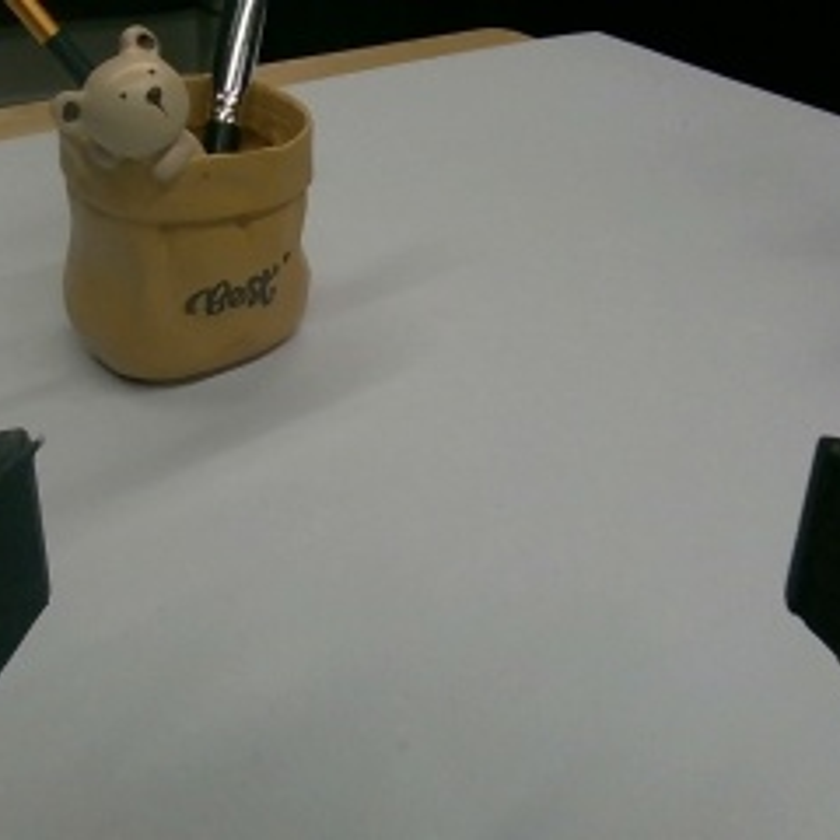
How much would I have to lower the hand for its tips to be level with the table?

8.4 cm.

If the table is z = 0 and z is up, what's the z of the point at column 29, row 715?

0.0 cm.

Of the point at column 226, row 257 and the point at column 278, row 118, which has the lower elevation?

The point at column 226, row 257.

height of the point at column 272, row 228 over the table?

5.0 cm.

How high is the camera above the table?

16.4 cm.

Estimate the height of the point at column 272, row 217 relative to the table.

5.4 cm.

